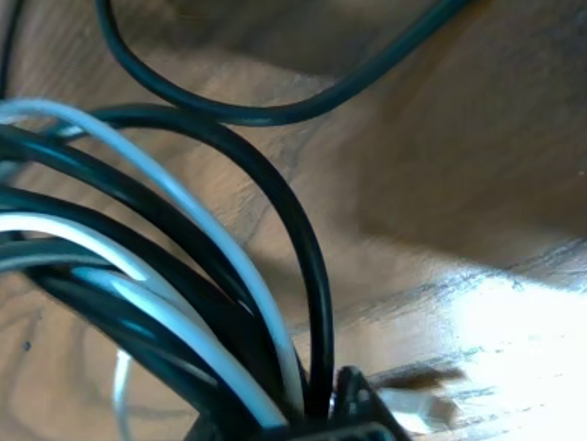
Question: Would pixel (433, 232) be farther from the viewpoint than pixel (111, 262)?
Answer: yes

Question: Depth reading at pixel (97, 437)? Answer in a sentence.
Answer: The distance between the lens and pixel (97, 437) is 23.2 cm.

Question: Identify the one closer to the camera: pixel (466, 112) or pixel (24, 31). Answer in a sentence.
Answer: Between pixel (466, 112) and pixel (24, 31), the one more in the foreground is pixel (466, 112).

